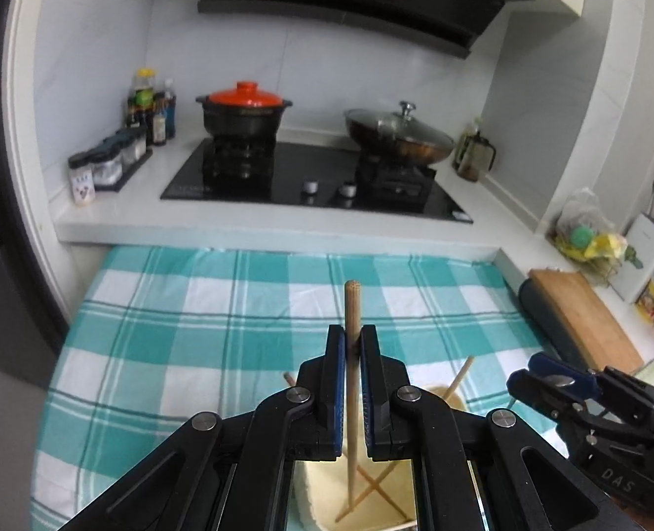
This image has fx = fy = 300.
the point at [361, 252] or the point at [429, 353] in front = point at [429, 353]
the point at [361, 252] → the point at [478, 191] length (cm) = 60.2
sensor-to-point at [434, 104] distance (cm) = 95.4
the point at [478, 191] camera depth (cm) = 93.2
